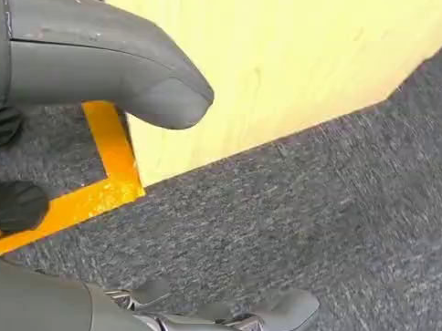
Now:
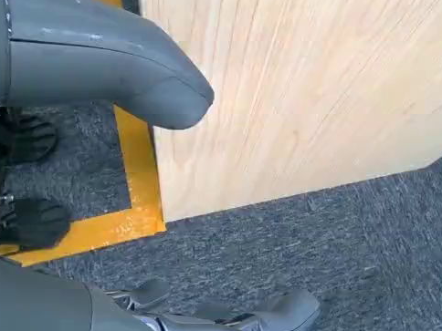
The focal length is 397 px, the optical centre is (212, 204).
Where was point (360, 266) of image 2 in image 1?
[336, 201]
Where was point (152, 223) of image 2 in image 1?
[131, 190]
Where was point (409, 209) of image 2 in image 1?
[374, 141]
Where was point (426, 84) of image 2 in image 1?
[372, 5]
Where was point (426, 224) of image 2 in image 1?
[391, 154]
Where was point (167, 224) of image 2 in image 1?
[146, 189]
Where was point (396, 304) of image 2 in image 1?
[374, 231]
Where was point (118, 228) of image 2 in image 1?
[97, 199]
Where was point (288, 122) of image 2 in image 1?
[247, 59]
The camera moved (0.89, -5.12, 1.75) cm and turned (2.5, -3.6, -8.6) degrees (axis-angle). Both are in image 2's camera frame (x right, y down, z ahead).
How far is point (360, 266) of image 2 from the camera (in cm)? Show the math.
Same point in image 1: (336, 201)
Lens distortion: small
Without the rotation = (336, 201) rotated by (-2.5, 3.6, 8.6) degrees = (362, 239)
Shift in y = 239 - 266 = -27 px
Pixels from centre = 239 - 204 = 35 px
Depth = (focal length * move down - pixels from centre * move ahead) / shift = (397 * (-5.12) - 35 * 1.75) / (-27) = (-2032.64 - 61.25) / (-27) = -2093.89 / (-27) = 77.6 cm
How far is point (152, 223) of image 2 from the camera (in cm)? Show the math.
Same point in image 1: (131, 190)
Lens distortion: small
Without the rotation = (131, 190) rotated by (-2.5, 3.6, 8.6) degrees = (158, 197)
Shift in y = 197 - 223 = -26 px
Pixels from centre = 197 - 204 = -7 px
Depth = (focal length * move down - pixels from centre * move ahead) / shift = (397 * (-5.12) - (-7) * 1.75) / (-26) = (-2032.64 - (-12.25)) / (-26) = -2020.39 / (-26) = 77.7 cm
